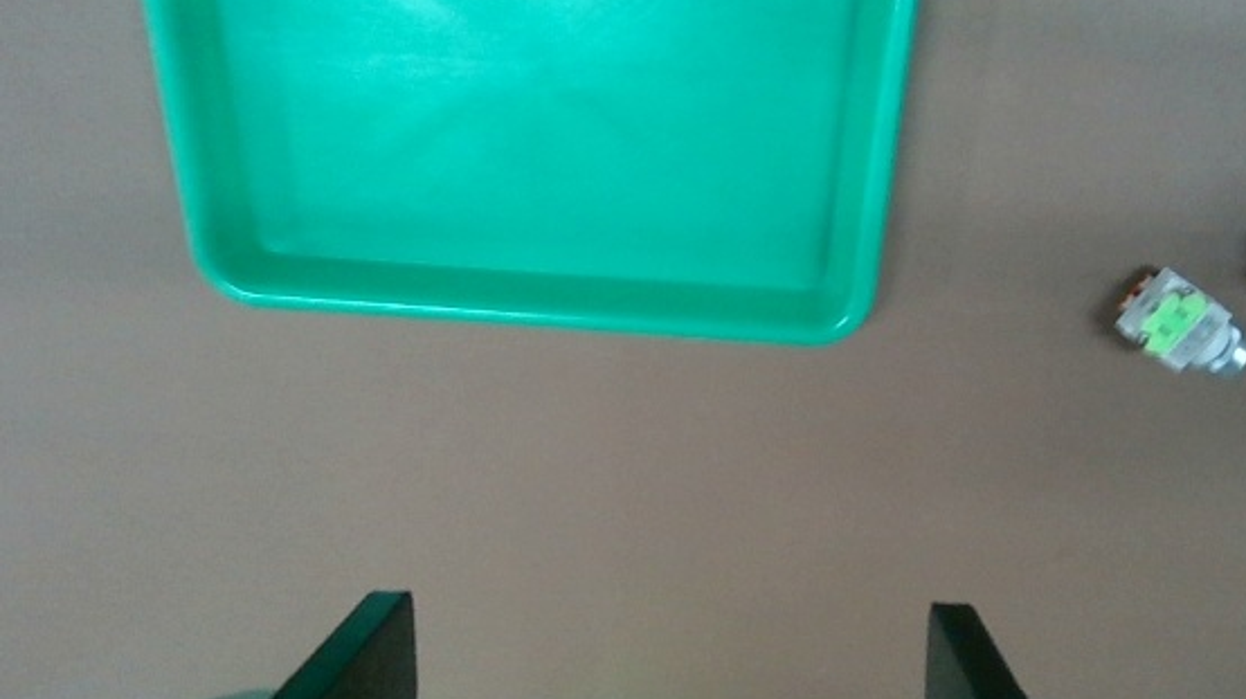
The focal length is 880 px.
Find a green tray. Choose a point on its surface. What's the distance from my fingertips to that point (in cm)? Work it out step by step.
Where the fingertips would meet: pixel (672, 651), depth ≈ 16.4 cm
Green tray: pixel (527, 48), depth ≈ 40.6 cm
Ahead = object depth - fingertip depth = 40.6 - 16.4 = 24.2 cm
Right of the fingertips ≈ -8.3 cm
Down from the fingertips ≈ -19.0 cm
Straight-line distance = sqrt(ahead^2 + right^2 + down^2) = sqrt(24.2^2 + (-8.3)^2 + (-19.0)^2) = 31.9 cm
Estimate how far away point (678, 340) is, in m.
0.47
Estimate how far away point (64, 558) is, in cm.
53.4
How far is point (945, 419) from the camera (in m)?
0.49
